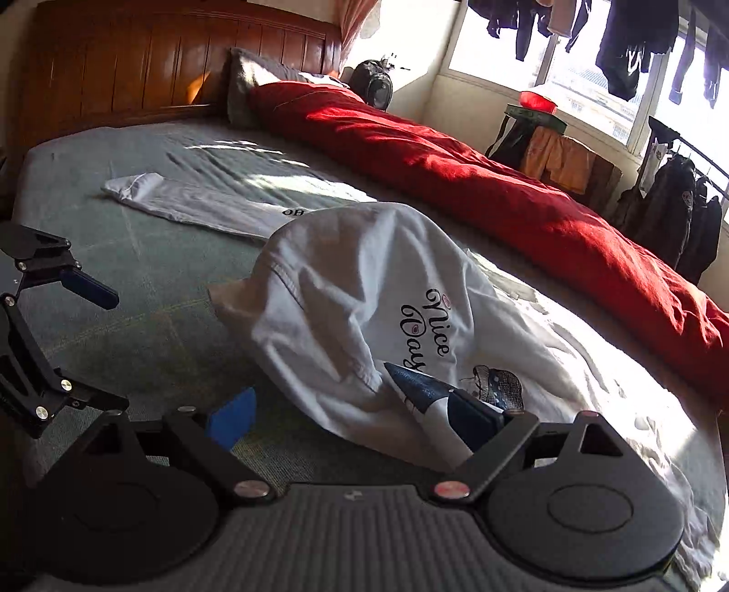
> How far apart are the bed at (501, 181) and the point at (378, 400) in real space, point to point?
The vector from the bed at (501, 181) to the point at (378, 400) has a length of 664 millimeters.
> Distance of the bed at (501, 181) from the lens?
The bed at (501, 181) sits 688 millimeters from the camera.
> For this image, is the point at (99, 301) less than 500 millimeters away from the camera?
yes
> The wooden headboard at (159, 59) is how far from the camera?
In this image, the depth of the wooden headboard at (159, 59) is roughly 849 millimeters.
